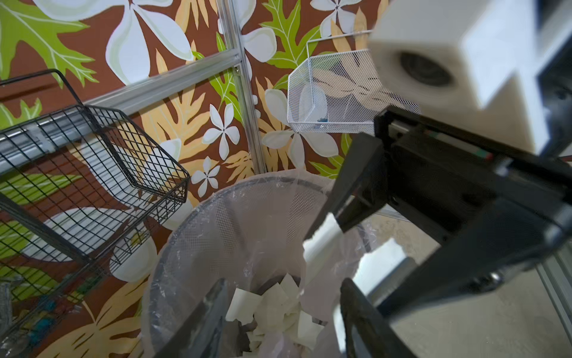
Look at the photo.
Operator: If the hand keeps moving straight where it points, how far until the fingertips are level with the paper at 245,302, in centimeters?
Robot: approx. 15.5 centimeters
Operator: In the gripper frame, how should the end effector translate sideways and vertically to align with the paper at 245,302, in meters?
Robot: left: 0.068 meters; down: 0.249 meters
